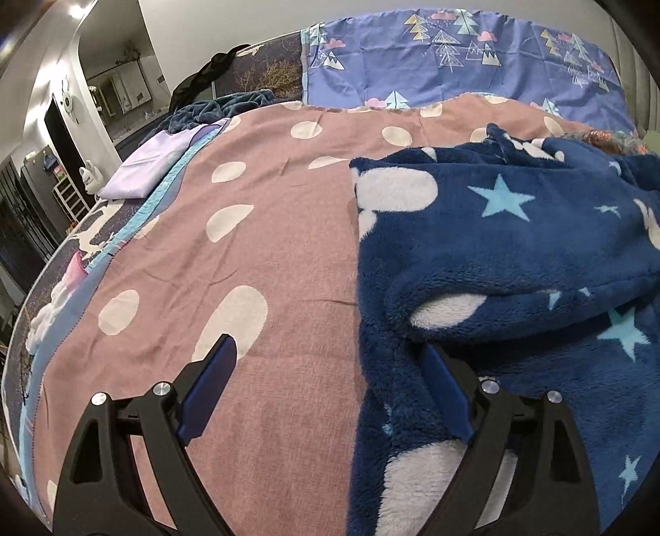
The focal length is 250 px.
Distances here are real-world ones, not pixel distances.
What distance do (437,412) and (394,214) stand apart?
11.6cm

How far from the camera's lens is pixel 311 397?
0.382ft

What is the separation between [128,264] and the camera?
0.289 meters

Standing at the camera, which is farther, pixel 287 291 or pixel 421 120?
pixel 421 120

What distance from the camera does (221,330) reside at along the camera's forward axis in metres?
0.171

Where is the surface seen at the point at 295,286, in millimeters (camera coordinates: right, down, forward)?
(-22, 13, 178)

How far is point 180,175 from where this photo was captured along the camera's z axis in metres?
0.429

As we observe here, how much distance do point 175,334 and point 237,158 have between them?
37.8cm

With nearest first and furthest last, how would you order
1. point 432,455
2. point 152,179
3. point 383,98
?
1. point 432,455
2. point 152,179
3. point 383,98

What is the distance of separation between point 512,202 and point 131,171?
2.490 feet

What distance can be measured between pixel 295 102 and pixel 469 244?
66.6 cm

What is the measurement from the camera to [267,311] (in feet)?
0.552

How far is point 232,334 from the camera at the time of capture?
164mm

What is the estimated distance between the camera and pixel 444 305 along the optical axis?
0.334ft

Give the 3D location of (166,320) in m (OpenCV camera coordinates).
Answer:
(-0.159, 0.051, 0.211)

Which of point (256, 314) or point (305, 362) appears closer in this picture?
point (305, 362)

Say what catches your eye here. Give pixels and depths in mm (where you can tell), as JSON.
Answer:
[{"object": "pink polka-dot bedspread", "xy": [248, 256], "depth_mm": 227}, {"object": "folded lilac cloth", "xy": [149, 165], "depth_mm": 476}, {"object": "navy fleece garment", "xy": [516, 248], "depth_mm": 108}, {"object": "blue tree-print pillow", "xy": [454, 54]}]

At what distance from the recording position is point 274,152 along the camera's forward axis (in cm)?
43.7
